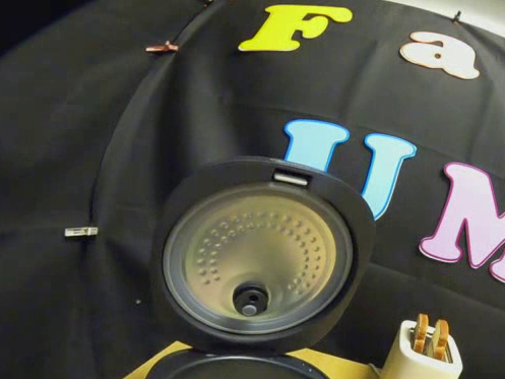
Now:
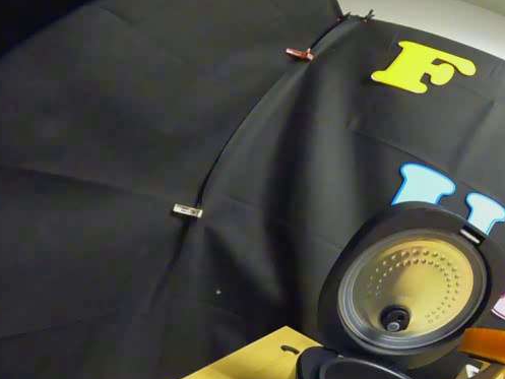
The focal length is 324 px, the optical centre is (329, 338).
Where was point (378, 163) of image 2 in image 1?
[261, 129]
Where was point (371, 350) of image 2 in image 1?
[239, 340]
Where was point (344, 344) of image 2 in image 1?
[208, 341]
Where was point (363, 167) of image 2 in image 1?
[245, 137]
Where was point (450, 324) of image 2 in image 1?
[327, 289]
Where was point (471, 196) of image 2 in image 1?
[370, 137]
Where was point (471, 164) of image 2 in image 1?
[363, 105]
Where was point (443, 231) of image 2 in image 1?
[258, 184]
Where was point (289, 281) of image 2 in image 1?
hidden
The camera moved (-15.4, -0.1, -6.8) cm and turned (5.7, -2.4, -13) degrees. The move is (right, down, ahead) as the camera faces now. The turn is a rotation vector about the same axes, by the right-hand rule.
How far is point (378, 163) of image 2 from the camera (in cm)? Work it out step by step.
In image 1: (261, 129)
Lens distortion: too large to triangulate
Depth by eye ~ 77.3 cm
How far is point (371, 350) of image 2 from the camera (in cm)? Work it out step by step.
In image 1: (239, 340)
Lens distortion: small
Corrected for the turn = (239, 340) rotated by (-5.7, 2.4, 13) degrees = (251, 353)
Disparity in x = 251 - 371 = -120 px
Pixels from centre = 251 - 329 = -78 px
Depth = (focal length * move right - pixels from centre * move ahead) / disparity = (324 * (-15.4) - (-78) * (-6.8)) / (-120) = (-4989.6 - 530.4) / (-120) = -5520 / (-120) = 46.0 cm
